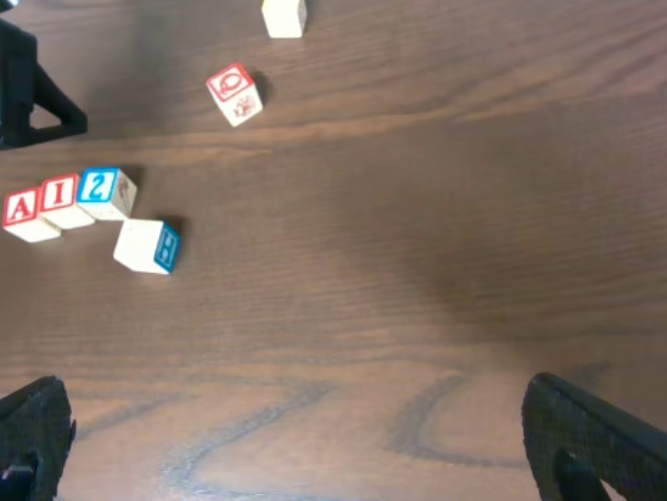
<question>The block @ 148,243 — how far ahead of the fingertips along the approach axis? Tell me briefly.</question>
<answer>8.5 inches forward.</answer>
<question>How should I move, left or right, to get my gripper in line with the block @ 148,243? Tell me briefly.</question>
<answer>For the block @ 148,243, it's left.</answer>
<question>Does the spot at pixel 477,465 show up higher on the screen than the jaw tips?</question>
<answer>No.</answer>
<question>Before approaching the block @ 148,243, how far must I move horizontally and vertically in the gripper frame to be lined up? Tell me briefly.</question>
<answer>Move 3.9 inches left and 2.5 inches down.</answer>
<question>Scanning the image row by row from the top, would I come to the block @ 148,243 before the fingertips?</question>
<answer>Yes.</answer>
